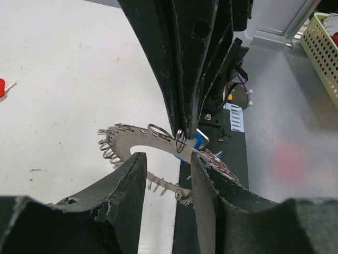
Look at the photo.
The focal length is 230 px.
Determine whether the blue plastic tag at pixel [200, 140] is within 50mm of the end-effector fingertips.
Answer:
yes
